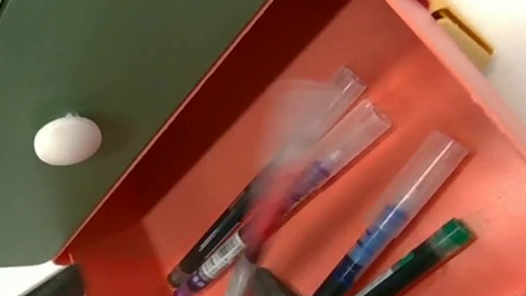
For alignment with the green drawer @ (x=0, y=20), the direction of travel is left.
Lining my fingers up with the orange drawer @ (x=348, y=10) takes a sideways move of 7.0 cm to the right.
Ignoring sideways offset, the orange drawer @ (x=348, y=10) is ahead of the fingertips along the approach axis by 11.6 cm.
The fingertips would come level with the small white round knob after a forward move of 3.9 cm.
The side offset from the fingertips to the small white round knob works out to 3.1 cm to the left.
